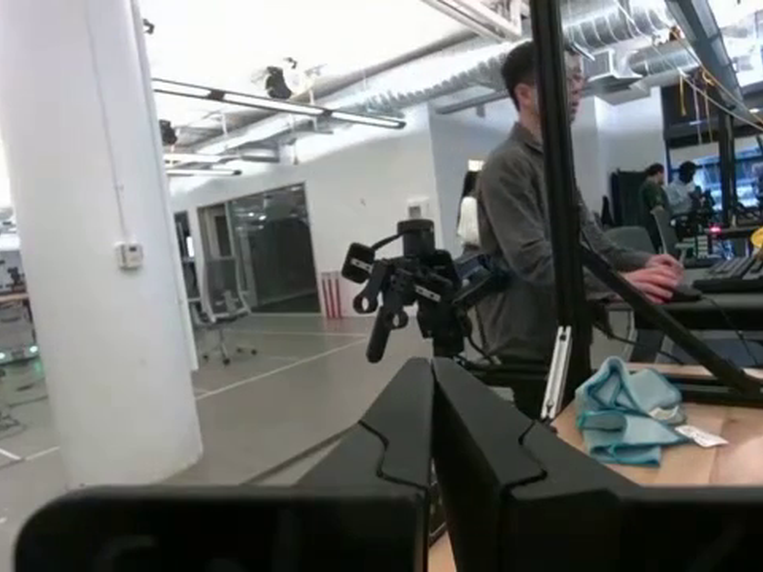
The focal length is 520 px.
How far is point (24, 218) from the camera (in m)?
2.298
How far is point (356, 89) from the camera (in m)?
5.340
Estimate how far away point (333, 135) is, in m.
5.905
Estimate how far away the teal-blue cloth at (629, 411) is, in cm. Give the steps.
True span ~ 13.9 cm
Edge pixels: (576, 411), (682, 411)
Span in pixels = 682 - 576 = 106 px
Depth = focal length * true span / span in pixels = 520 * 13.9 / 106 = 68.2 cm
